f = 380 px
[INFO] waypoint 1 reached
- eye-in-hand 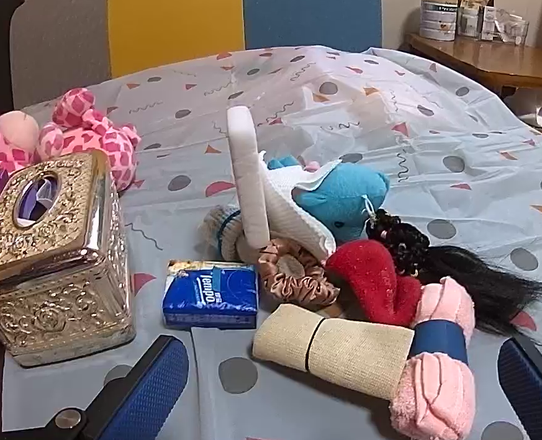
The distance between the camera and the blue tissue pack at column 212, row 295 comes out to 28.7 cm.
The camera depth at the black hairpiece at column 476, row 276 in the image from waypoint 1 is 26.8 cm.
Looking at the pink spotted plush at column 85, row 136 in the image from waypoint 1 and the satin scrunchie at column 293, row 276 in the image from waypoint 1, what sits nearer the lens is the satin scrunchie.
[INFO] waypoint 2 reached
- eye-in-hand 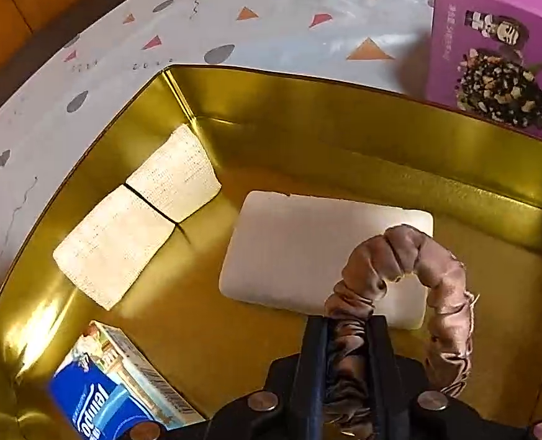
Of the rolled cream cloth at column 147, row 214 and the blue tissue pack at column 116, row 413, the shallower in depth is the blue tissue pack.
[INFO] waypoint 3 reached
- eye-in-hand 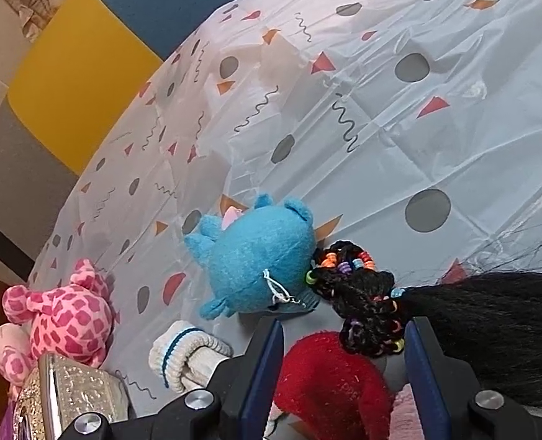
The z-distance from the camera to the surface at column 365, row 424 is 15.8 cm.
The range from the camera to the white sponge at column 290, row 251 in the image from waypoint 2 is 18.1 cm.
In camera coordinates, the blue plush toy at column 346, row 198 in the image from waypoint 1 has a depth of 32.2 cm.
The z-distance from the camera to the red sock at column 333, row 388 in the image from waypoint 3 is 17.5 cm.
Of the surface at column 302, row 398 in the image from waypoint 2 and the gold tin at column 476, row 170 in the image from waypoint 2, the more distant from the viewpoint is the gold tin at column 476, row 170 in the image from waypoint 2.
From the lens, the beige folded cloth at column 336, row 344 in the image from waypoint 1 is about 23.5 cm away.
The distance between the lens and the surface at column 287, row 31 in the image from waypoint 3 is 39.9 cm.
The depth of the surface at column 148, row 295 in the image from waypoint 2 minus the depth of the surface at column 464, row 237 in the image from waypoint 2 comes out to 3.6 cm.
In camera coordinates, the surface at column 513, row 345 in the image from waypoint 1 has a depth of 8.9 cm.
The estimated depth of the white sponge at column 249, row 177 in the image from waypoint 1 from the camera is 26.5 cm.
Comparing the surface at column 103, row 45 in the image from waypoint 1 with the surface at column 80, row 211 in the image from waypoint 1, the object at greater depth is the surface at column 103, row 45 in the image from waypoint 1.
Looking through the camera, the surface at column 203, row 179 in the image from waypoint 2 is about 21.8 cm away.
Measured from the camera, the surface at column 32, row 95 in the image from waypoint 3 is 82.5 cm away.
